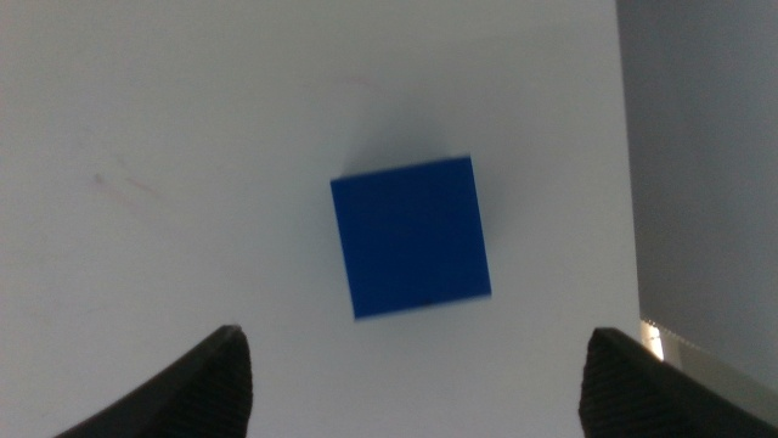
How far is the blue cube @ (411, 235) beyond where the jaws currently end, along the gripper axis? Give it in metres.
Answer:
approximately 0.075 metres
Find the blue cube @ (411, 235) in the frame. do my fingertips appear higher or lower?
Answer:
lower
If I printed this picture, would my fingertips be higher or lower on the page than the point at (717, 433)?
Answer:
higher
